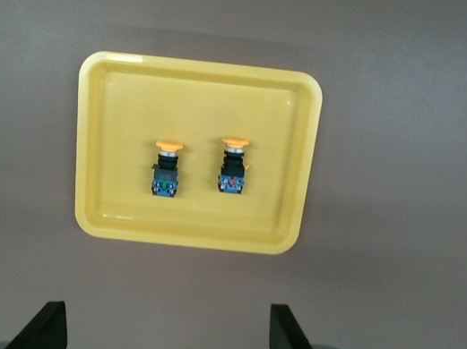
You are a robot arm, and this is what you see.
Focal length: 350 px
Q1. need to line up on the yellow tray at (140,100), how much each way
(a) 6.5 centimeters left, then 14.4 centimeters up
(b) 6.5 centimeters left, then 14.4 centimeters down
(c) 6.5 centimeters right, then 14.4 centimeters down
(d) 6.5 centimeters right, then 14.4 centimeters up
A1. (a)

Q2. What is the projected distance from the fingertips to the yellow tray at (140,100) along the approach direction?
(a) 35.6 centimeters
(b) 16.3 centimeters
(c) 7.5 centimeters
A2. (a)

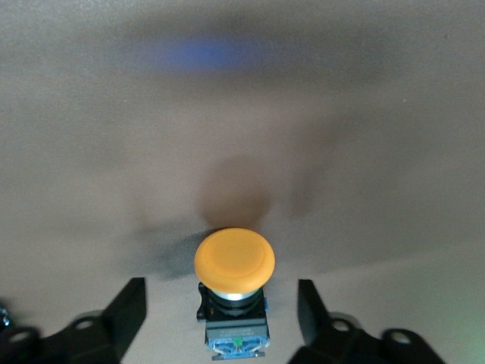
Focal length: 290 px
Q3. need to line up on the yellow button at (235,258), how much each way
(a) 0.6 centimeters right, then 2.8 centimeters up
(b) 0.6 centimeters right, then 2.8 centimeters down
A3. (a)

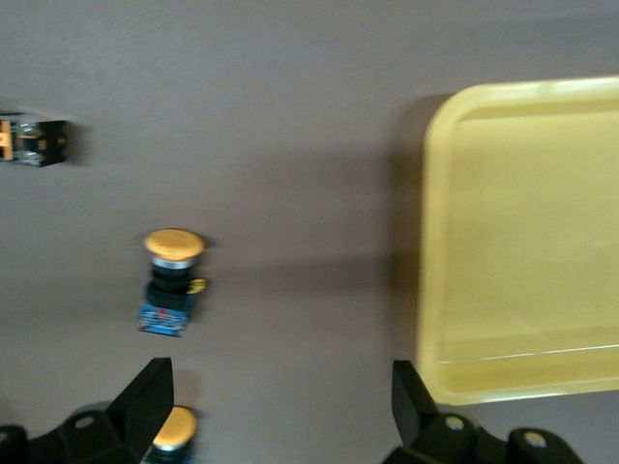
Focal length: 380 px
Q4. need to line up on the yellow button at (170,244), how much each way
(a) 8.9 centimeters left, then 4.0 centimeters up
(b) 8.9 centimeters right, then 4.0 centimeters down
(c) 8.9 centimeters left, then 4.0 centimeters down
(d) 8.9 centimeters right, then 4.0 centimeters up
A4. (a)

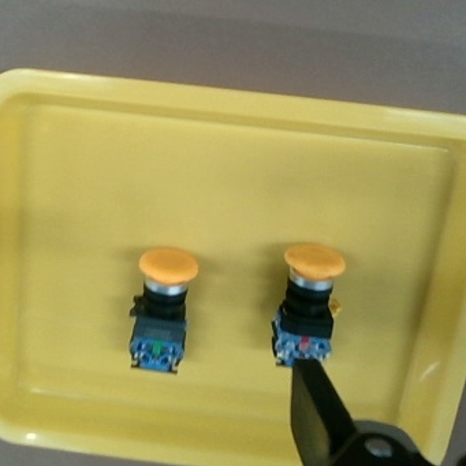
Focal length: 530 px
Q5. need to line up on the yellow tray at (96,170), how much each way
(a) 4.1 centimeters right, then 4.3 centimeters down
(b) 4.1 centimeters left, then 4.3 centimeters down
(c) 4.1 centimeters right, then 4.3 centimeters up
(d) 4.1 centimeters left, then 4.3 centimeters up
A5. (d)

